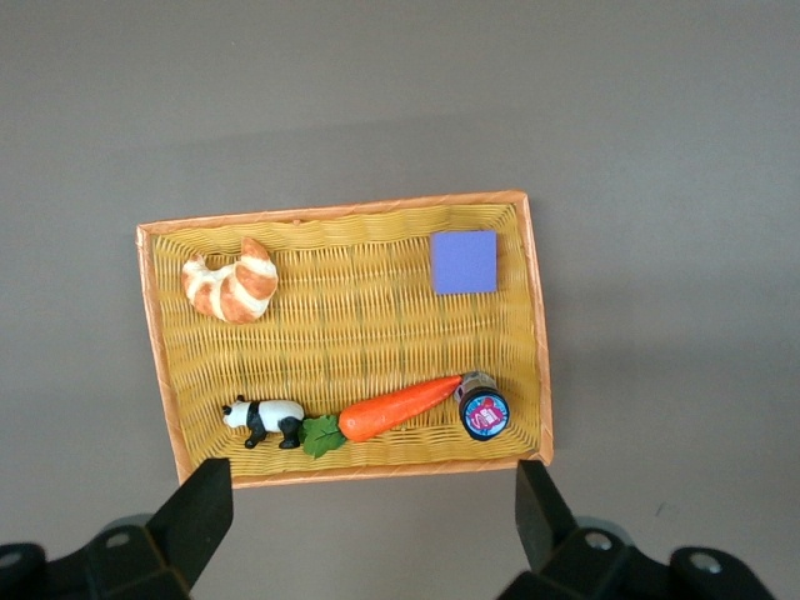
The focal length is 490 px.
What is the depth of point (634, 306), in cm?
54.6
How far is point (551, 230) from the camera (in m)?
0.539
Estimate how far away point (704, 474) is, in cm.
56.4
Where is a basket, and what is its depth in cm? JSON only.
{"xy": [356, 328], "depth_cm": 54.6}
